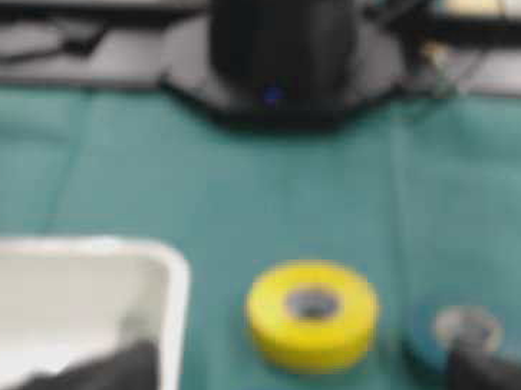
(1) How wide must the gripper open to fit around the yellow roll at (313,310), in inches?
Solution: My estimate is 2.8 in.
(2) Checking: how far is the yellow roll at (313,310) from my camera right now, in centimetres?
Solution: Roughly 52.8 cm.
